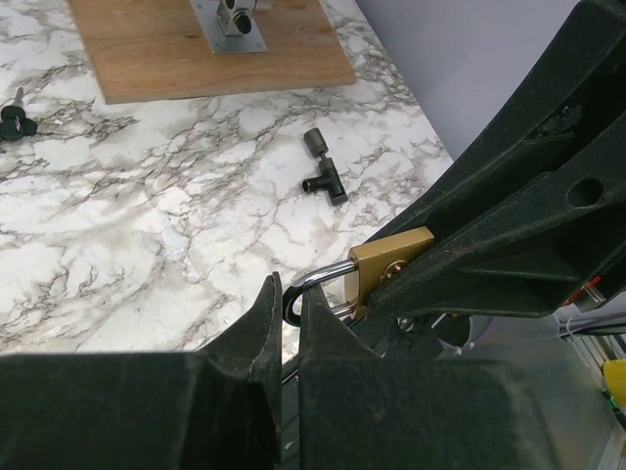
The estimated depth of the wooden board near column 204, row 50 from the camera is twenty-three inches.
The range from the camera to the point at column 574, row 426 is twenty-nine inches.
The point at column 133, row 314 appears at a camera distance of seventeen inches.
